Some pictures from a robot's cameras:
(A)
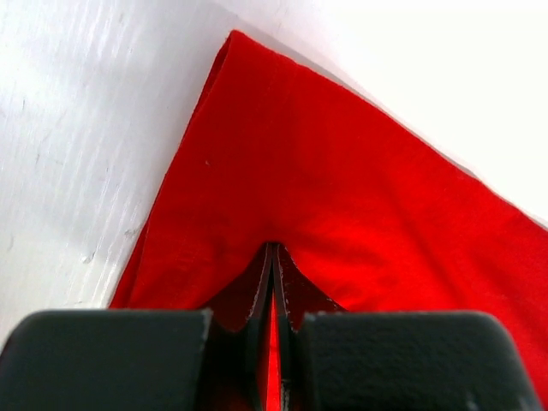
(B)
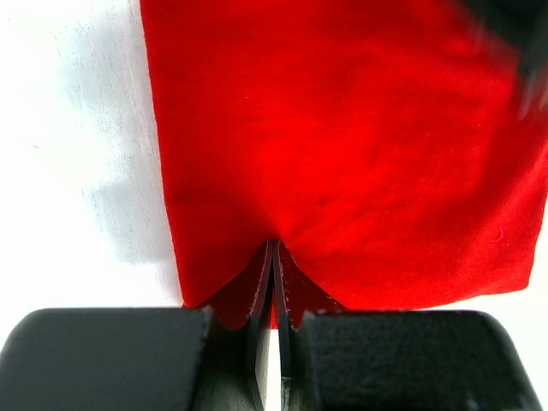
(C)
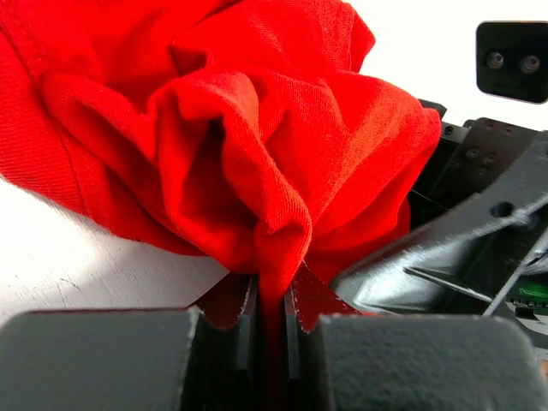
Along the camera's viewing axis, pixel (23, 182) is 8.7 centimeters out.
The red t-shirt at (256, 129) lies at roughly 10.3 centimeters from the camera.
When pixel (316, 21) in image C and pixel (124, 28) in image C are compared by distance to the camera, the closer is pixel (124, 28) in image C.
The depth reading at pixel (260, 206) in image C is 10.3 centimeters.
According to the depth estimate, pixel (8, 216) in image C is 8.2 centimeters from the camera.
